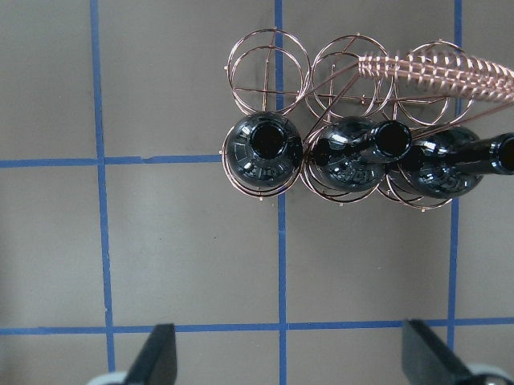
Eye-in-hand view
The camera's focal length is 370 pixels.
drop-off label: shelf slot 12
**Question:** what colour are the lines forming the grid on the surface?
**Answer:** The grid lines are blue.

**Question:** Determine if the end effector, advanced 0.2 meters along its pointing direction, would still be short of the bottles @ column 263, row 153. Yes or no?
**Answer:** no

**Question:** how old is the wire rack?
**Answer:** I can't tell the rack's age from a photo.

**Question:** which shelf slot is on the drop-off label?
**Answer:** The label says shelf slot 12.

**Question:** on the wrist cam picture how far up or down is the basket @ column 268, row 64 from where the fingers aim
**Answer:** 0.196 meters up

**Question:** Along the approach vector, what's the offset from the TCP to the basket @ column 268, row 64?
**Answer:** 0.348 meters

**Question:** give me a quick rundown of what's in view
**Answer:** A wire rack holding dark bottles sits toward the upper right of a flat grey surface. The surface is marked with a grid of tape lines, and dark gripper tips show at the bottom edge.

